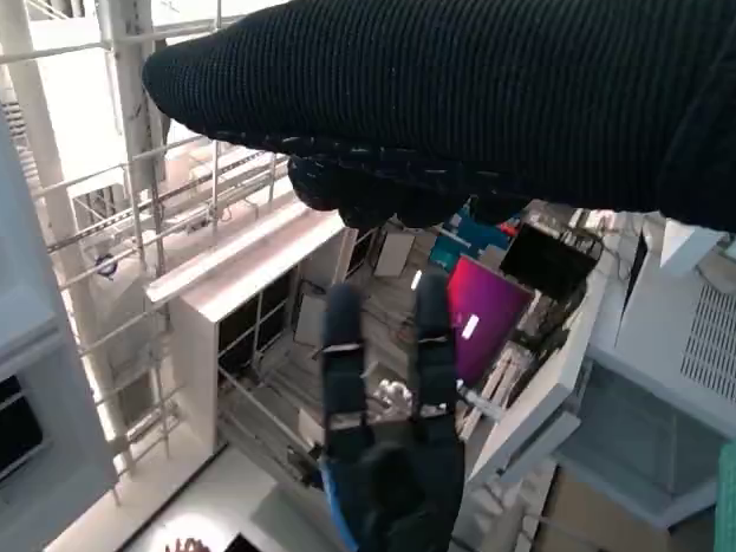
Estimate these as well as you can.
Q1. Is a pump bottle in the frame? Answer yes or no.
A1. no

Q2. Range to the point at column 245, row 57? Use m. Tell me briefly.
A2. Depth: 0.065 m.

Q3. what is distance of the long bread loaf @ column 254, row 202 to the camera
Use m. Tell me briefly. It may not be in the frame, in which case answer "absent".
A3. absent

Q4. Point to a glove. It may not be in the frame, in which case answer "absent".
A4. column 488, row 97

